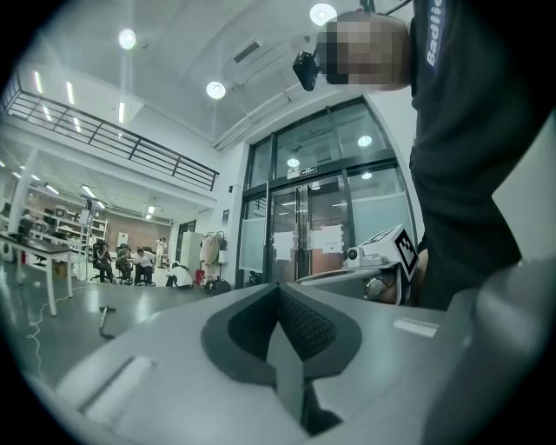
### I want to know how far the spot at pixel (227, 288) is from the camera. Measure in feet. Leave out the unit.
8.5

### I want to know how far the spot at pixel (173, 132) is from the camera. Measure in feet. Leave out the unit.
9.9

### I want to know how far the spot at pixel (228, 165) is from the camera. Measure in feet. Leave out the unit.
13.4

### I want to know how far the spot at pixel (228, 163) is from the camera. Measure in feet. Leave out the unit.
13.5

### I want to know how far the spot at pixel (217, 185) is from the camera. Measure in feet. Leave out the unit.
13.7

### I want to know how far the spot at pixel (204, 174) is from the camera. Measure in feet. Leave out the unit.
13.0

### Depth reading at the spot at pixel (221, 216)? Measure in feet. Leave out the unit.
11.9

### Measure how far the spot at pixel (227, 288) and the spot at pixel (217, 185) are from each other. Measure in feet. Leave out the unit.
10.8

